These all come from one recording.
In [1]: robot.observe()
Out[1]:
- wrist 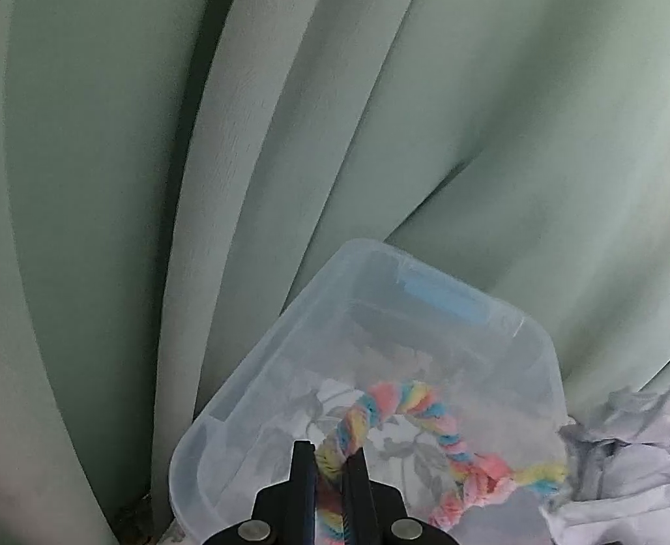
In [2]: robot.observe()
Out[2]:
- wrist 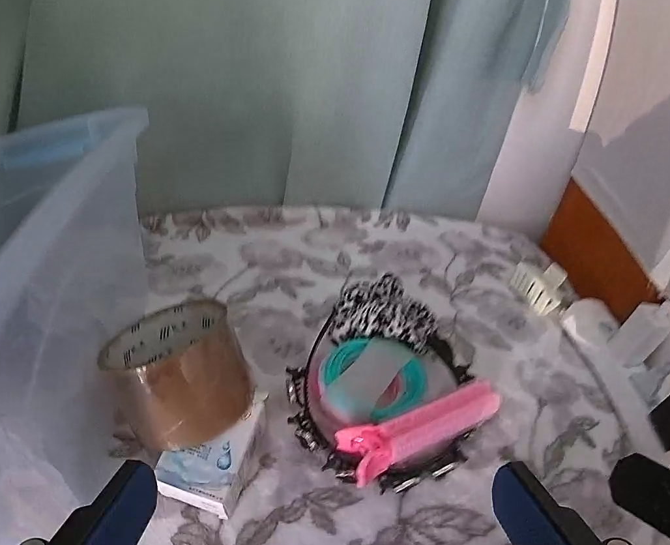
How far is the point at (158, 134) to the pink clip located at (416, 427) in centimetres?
34
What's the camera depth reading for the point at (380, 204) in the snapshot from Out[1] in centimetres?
36
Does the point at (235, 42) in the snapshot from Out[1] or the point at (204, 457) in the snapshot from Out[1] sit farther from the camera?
point at (235, 42) in the snapshot from Out[1]
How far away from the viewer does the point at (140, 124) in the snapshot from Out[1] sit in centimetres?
21
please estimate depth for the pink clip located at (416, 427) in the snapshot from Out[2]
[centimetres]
22
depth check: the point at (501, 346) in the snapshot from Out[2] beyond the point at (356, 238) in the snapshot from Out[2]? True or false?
False.
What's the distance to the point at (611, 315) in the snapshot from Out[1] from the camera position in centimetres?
34
